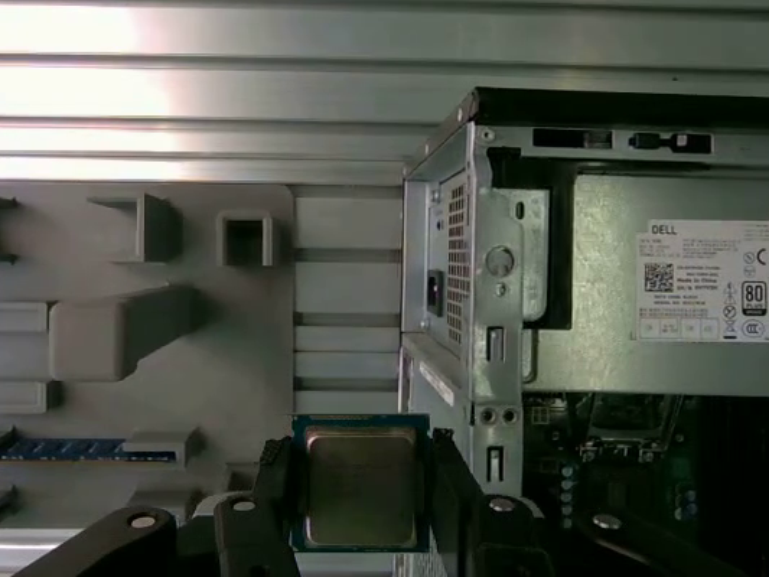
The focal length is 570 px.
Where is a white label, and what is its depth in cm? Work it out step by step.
Location: (712, 277)
Edges: (713, 221), (713, 341)
Size in the image = 341 − 221 = 120 px
Actual size ≈ 4.2 cm
Depth = focal length × actual size ÷ size in the image = 570 × 4.2 ÷ 120 = 19.9 cm
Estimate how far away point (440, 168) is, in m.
0.284
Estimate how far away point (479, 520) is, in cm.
10.2
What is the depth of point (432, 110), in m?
0.359
